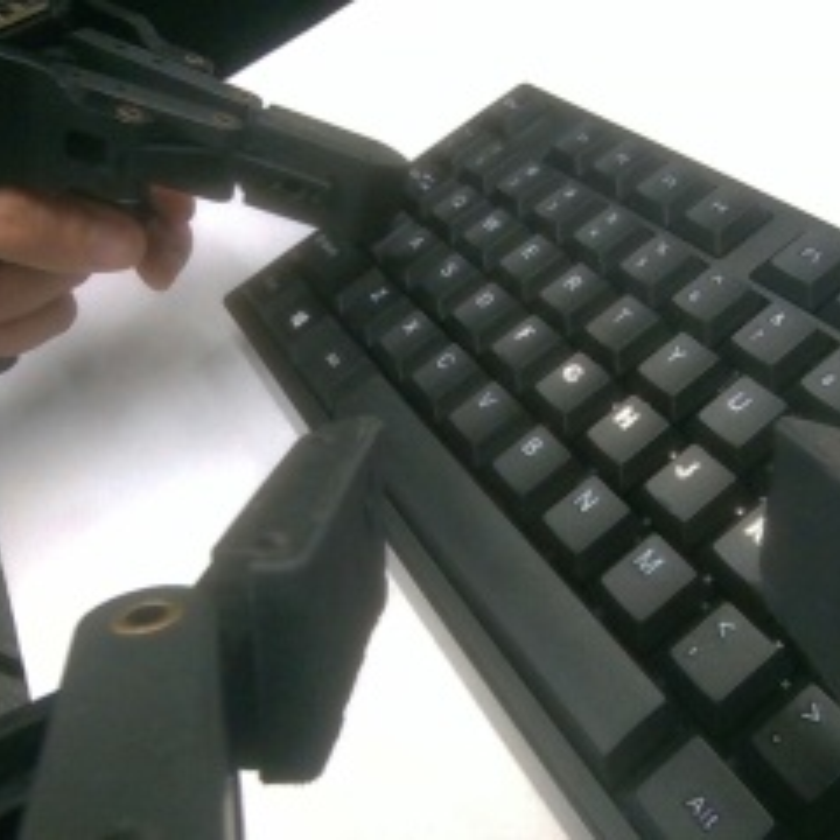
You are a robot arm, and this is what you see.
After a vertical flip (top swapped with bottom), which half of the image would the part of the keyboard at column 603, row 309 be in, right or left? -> right
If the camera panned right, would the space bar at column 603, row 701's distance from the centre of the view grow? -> no
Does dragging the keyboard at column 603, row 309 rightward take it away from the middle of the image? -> yes
